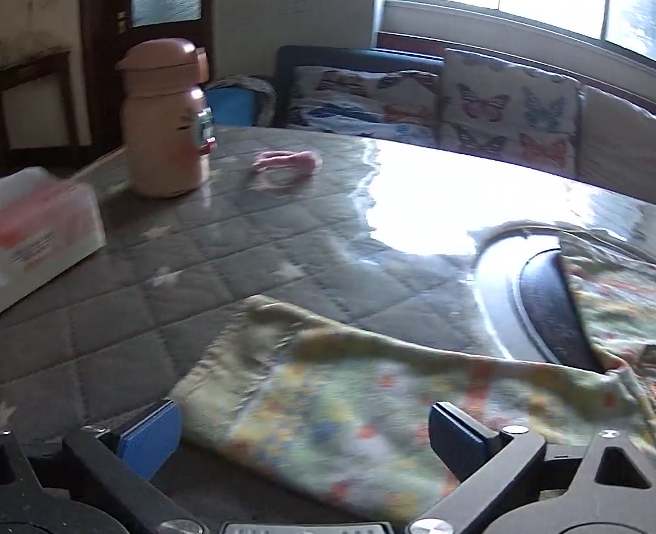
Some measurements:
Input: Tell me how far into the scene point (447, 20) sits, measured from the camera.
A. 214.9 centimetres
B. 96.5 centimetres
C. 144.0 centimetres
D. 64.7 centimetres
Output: A.
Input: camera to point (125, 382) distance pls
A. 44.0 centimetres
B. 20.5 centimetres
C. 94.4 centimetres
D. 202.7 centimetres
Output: B.
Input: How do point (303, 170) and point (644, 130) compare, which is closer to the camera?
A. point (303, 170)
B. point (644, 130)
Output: A.
